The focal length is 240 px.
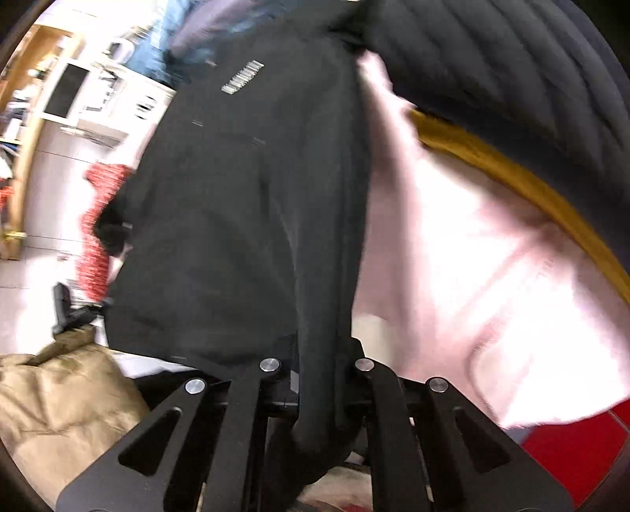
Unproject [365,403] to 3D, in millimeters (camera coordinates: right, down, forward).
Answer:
(16, 43, 63)

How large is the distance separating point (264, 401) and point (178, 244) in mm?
282

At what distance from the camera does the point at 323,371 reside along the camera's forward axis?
0.241ft

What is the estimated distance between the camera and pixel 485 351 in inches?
6.74

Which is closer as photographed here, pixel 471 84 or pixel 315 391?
pixel 315 391

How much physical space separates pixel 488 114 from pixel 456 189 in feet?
0.319

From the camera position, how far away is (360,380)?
73mm

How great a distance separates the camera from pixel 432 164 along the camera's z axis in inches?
8.46

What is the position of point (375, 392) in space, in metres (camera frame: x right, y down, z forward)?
(0.018, 0.039, 0.062)

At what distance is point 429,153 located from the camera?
217 mm

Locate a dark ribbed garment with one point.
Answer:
[512, 59]

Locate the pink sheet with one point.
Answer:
(473, 276)

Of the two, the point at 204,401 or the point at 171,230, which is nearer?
the point at 204,401

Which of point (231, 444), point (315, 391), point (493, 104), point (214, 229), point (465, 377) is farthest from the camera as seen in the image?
point (214, 229)

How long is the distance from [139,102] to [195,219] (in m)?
1.310

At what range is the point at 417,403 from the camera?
0.060 meters

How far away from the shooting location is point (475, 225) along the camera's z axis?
0.629ft

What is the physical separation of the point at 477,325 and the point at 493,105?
0.594 feet

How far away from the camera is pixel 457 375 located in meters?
0.182
